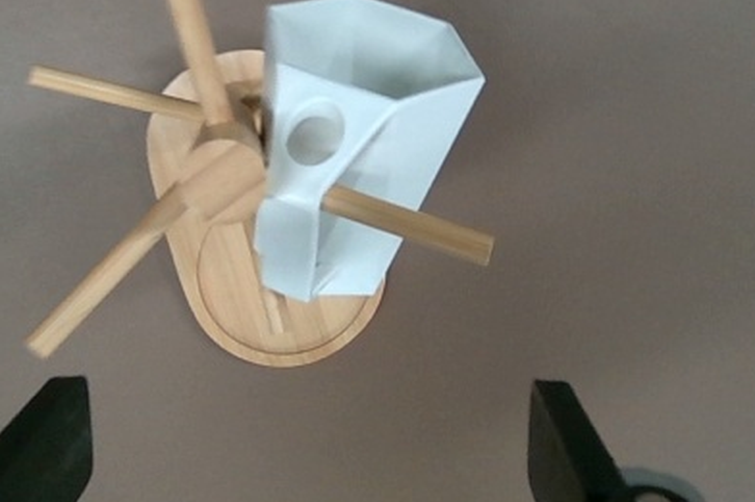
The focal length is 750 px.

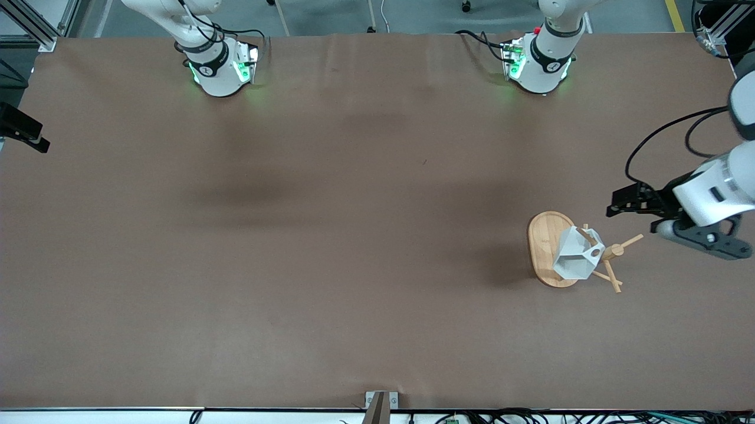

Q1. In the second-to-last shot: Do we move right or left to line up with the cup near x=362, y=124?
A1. From what I can see, right.

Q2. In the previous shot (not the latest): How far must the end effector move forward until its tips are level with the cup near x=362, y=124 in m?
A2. About 0.086 m.

